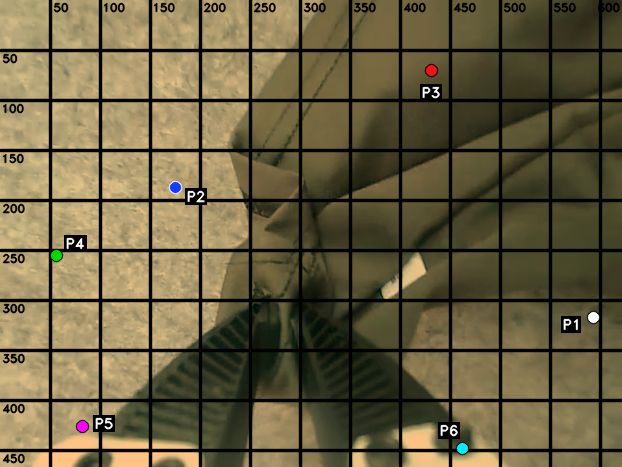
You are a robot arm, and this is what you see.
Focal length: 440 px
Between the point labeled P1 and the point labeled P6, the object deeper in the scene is the point labeled P1.
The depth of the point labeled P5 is 186 millimetres.
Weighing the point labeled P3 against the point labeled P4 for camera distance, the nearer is the point labeled P3.
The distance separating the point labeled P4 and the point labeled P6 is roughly 145 millimetres.
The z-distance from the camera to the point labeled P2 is 149 millimetres.
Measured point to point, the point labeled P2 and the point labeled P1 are 159 millimetres apart.
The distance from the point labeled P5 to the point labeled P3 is 191 millimetres.
